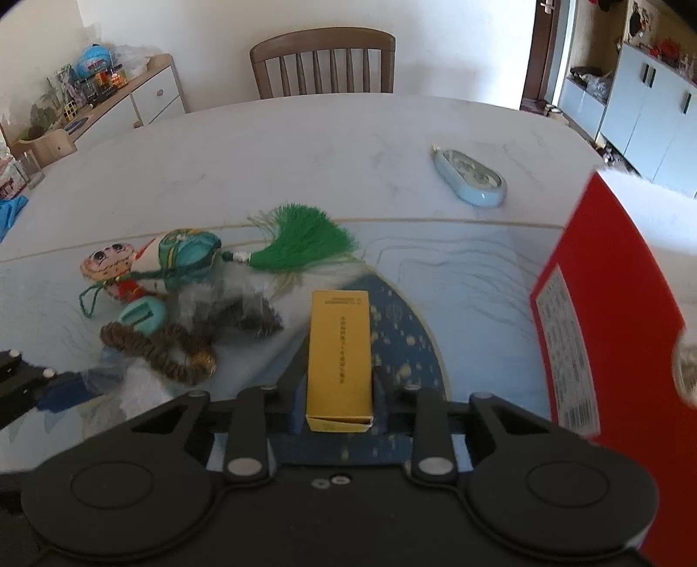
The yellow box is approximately 0.027 meters in width.
